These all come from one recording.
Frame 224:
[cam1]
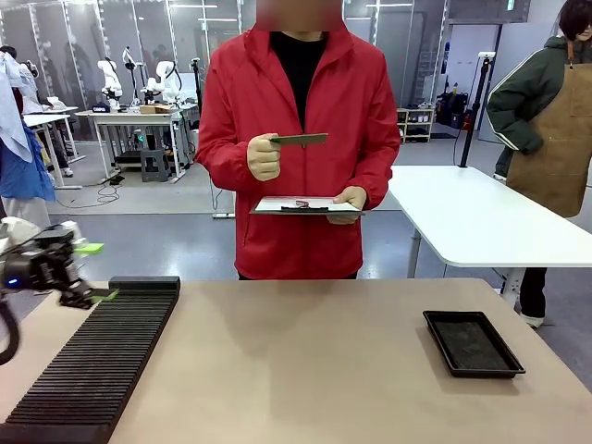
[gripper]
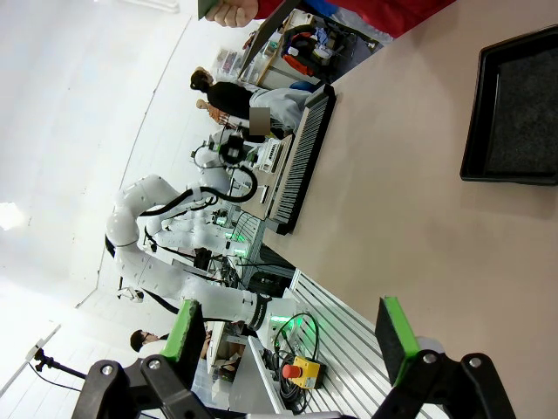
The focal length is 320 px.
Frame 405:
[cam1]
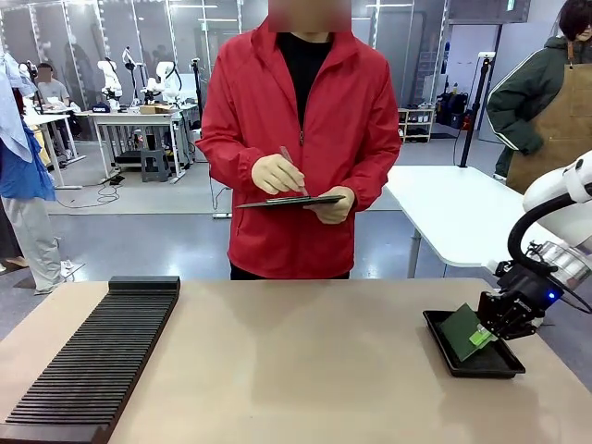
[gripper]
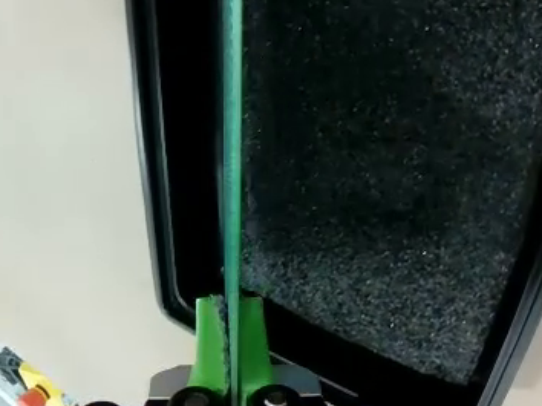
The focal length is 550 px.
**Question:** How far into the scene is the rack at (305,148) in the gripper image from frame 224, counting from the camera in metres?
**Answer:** about 0.99 m

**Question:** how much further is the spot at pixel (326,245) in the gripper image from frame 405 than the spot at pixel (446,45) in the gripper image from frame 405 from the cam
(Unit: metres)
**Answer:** about 0.05 m

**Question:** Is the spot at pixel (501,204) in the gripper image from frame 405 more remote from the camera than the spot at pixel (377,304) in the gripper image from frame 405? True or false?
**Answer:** false

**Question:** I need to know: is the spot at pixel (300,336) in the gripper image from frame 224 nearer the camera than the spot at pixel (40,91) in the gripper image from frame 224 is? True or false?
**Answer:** true

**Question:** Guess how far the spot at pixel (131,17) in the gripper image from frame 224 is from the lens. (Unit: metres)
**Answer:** about 4.09 m

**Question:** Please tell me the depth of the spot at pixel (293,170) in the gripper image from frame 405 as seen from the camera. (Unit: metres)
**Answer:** about 0.18 m

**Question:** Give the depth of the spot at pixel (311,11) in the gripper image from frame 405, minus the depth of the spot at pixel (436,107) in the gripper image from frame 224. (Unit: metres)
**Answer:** -0.29 m

